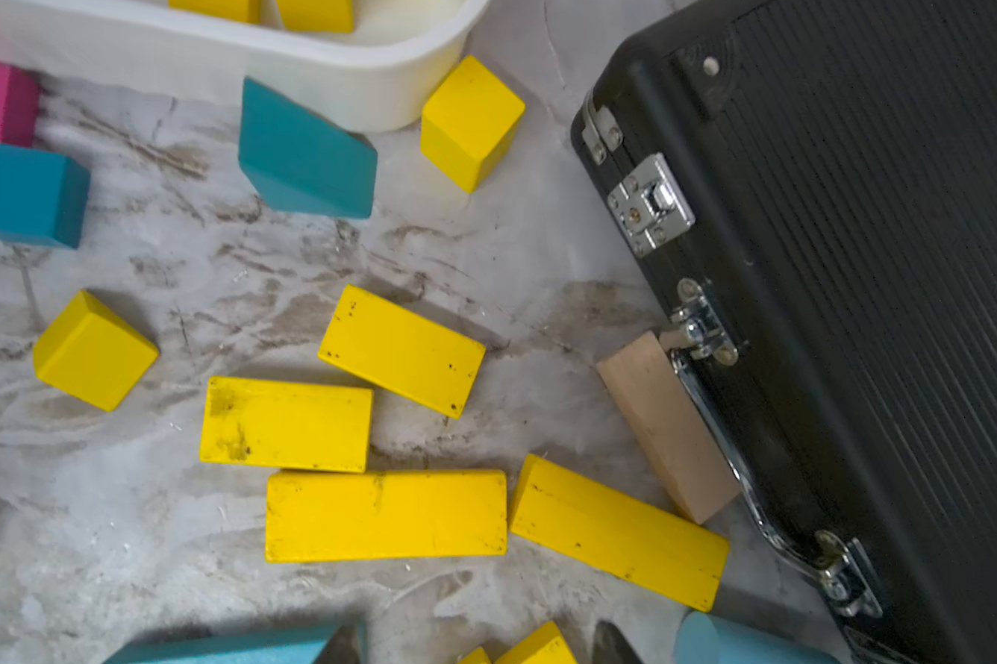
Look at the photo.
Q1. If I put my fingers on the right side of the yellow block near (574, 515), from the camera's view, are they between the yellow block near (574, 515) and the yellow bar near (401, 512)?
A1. No.

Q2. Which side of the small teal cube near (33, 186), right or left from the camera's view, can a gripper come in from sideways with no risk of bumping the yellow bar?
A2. Left.

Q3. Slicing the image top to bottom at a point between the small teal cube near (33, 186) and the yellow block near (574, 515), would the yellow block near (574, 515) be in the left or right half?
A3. Right.

